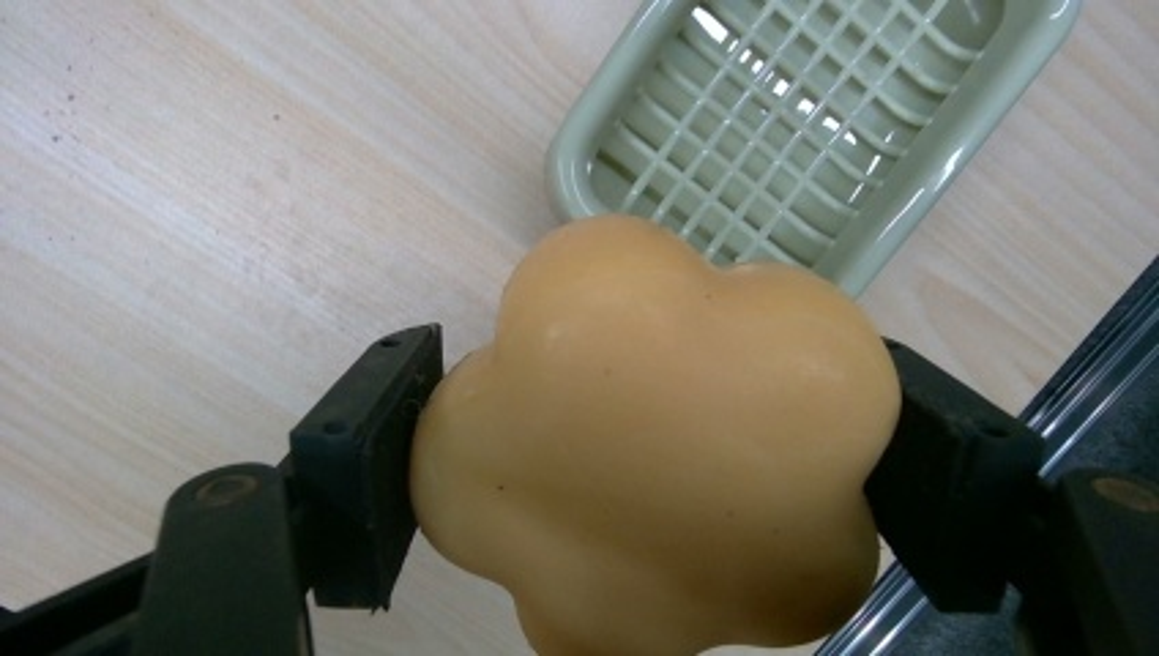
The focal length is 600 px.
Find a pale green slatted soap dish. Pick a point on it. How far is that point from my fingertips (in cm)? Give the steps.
Where the fingertips would meet: at (625, 362), depth ≈ 11.2 cm
Pale green slatted soap dish: at (777, 121), depth ≈ 16.9 cm
Forward = object depth - fingertip depth = 16.9 - 11.2 = 5.7 cm
Right of the fingertips ≈ 4.8 cm
Down from the fingertips ≈ -6.5 cm
Total distance = sqrt(forward^2 + right^2 + down^2) = sqrt(5.7^2 + 4.8^2 + (-6.5)^2) = 9.9 cm
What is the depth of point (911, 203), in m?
0.156
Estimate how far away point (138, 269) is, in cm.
17.5
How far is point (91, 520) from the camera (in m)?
0.188
